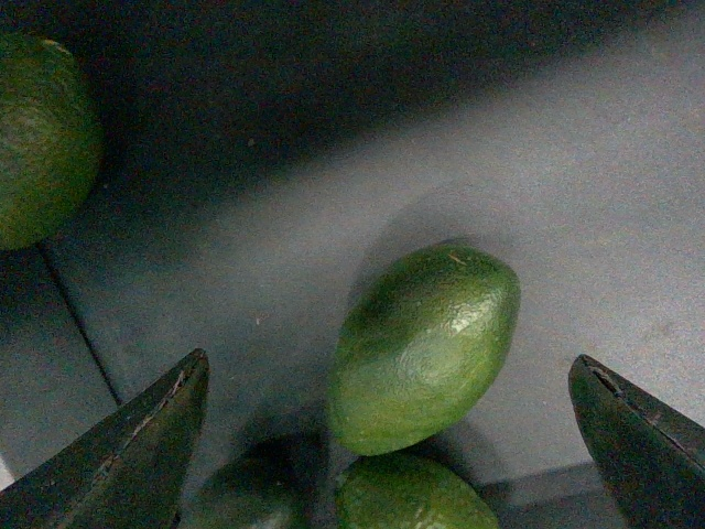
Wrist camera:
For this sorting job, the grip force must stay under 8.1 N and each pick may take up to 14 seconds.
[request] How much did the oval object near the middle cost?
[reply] Can't tell from the photo.
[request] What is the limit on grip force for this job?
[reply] The grip force must stay under 8.1 N.
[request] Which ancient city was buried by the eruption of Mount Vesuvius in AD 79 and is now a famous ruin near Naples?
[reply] Pompeii
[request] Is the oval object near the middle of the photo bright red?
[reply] No, it's green.
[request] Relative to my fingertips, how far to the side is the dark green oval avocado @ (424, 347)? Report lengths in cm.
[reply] 1.4cm right
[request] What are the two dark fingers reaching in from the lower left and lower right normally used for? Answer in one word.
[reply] Gripping
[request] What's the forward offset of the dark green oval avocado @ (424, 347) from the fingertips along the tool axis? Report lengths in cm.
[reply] 2.7cm
